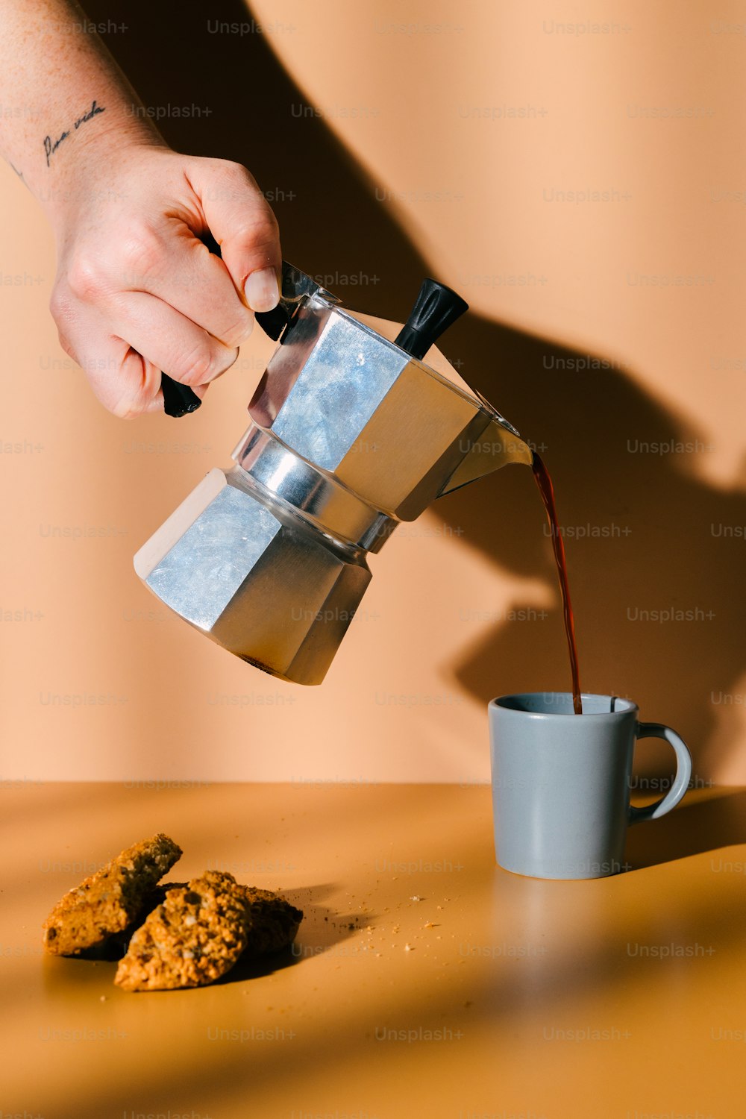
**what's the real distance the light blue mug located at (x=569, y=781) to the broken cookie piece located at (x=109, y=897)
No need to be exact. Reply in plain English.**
Estimated: 7 inches.

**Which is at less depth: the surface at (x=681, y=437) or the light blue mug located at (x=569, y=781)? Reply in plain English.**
The light blue mug located at (x=569, y=781), it seems.

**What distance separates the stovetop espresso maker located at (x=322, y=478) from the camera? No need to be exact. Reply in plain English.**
The depth is 22 inches.

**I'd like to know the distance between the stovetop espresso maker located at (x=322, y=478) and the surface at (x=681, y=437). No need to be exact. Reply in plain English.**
Roughly 10 inches.

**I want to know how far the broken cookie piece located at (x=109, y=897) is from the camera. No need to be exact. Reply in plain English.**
It's about 22 inches away.

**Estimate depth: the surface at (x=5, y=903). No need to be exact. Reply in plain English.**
The depth is 24 inches.

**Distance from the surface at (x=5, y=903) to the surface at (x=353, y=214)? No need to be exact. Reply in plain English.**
~14 inches

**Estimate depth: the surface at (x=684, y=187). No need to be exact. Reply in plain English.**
29 inches from the camera.

